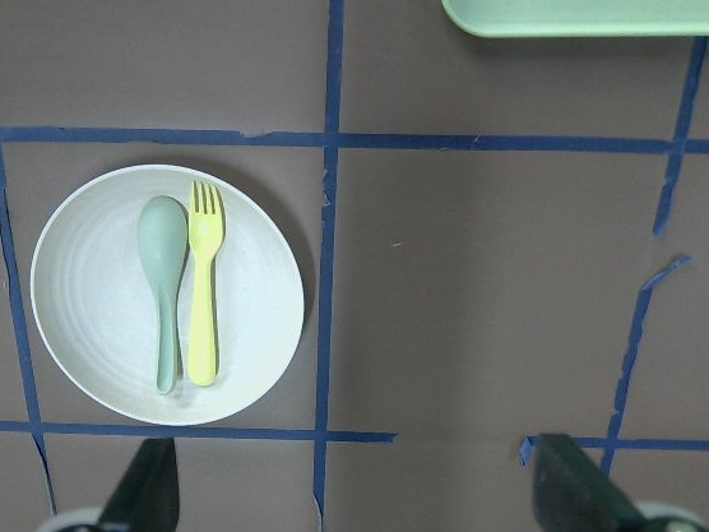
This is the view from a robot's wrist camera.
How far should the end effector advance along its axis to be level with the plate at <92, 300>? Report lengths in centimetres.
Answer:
~29 cm.
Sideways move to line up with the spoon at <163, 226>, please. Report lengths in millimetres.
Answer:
121 mm left.
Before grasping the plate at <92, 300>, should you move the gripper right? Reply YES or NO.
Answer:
NO.
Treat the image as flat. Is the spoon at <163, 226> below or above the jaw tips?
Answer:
Above.
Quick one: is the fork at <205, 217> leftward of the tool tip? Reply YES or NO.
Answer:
YES.
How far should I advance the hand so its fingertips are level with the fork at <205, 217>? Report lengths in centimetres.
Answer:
~27 cm.
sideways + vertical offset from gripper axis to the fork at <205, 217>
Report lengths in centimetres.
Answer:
9 cm left, 4 cm up.
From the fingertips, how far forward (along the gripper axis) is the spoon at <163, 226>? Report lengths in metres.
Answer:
~0.27 m.
